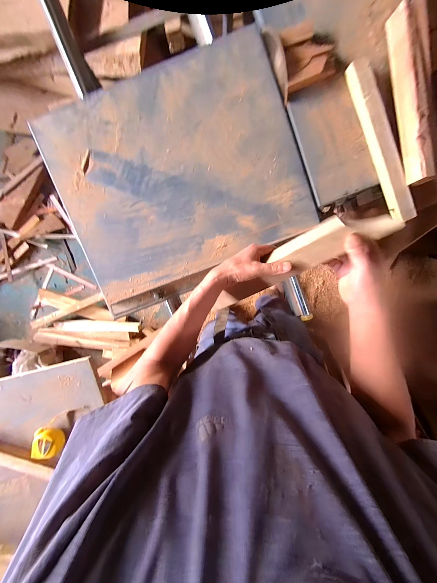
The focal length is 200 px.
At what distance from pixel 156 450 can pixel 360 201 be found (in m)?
1.172

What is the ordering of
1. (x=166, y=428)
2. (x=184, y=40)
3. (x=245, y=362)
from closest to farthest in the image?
(x=166, y=428)
(x=245, y=362)
(x=184, y=40)

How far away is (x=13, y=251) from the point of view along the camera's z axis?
1276 millimetres

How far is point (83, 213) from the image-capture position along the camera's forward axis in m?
0.602

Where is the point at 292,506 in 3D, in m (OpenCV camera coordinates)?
(0.060, 0.173, 0.160)

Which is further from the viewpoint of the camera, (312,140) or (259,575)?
(312,140)

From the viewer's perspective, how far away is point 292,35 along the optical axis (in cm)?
51.9

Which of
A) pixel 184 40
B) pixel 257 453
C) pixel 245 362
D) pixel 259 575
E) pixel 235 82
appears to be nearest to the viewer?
pixel 259 575

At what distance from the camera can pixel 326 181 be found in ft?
1.951

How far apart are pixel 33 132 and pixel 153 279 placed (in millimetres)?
536

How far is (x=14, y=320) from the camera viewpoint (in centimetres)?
136.1

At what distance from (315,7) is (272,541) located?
109.7 cm

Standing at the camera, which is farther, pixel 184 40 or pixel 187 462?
pixel 184 40

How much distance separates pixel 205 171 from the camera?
0.589m

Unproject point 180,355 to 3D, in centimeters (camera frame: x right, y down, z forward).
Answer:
(-7.6, 12.8, 39.7)

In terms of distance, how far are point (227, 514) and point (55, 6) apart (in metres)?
1.262

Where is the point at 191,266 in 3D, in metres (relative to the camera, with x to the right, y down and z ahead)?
(-0.086, -0.079, 0.621)

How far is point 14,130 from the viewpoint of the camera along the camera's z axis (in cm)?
123.9

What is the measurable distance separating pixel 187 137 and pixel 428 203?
964 millimetres

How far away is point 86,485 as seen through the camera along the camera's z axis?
0.178m

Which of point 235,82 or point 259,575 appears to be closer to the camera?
point 259,575

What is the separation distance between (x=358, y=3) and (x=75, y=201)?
979 millimetres

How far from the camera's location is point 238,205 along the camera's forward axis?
0.601 metres
